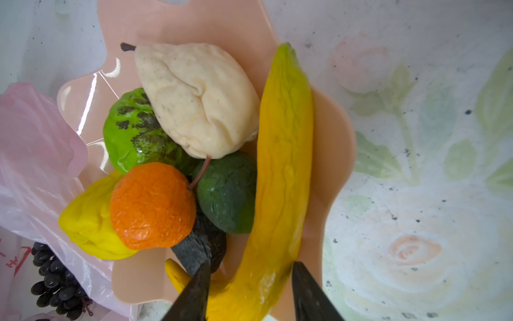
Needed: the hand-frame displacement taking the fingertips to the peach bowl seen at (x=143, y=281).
10.5 cm to the left, then 8.4 cm down, then 5.1 cm forward
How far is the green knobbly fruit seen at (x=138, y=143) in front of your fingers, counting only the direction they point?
5.3 cm
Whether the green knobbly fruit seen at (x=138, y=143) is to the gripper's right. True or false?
false
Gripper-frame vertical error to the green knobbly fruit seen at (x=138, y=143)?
4.8 cm up
